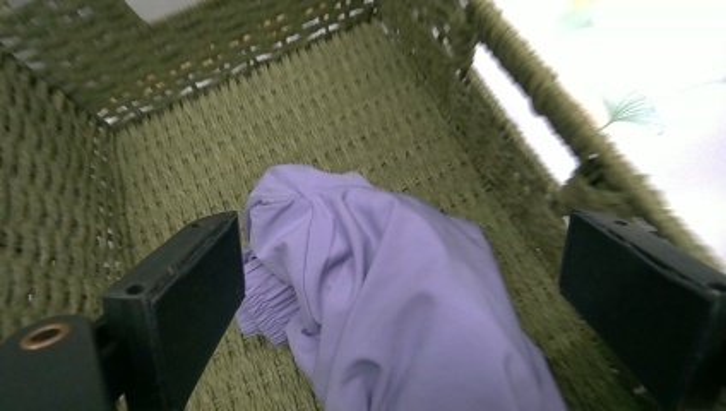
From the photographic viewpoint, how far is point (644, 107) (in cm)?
24.7

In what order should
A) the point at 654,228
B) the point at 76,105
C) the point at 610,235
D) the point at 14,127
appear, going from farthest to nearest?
the point at 76,105 → the point at 14,127 → the point at 654,228 → the point at 610,235

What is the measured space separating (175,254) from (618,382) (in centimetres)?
22.1

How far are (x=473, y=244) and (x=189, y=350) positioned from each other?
0.146 meters

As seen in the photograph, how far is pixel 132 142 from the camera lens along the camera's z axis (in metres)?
0.302

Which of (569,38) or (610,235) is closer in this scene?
(610,235)

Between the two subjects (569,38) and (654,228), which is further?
(569,38)

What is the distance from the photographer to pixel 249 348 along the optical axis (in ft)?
0.744

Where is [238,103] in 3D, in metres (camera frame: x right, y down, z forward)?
(-0.101, -0.083, 0.300)

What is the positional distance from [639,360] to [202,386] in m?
0.227

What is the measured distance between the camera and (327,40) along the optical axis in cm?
31.3

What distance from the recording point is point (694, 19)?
266mm

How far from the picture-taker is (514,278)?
21.8cm

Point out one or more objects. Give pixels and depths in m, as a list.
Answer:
- purple cloth (403, 291): 0.151 m

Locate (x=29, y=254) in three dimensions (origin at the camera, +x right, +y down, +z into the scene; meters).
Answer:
(-0.172, 0.025, 0.191)

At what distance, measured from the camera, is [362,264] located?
16.7 cm

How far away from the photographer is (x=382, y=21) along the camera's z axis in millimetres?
308

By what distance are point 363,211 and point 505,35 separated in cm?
9.9
